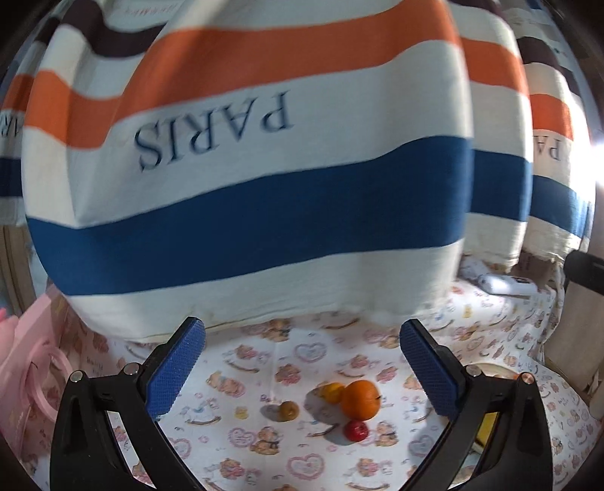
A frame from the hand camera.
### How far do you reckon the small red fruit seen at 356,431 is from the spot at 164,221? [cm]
~27.1 cm

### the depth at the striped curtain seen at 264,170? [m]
~0.165 m

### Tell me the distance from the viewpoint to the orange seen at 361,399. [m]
~0.208 m

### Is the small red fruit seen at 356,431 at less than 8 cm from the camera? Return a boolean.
False

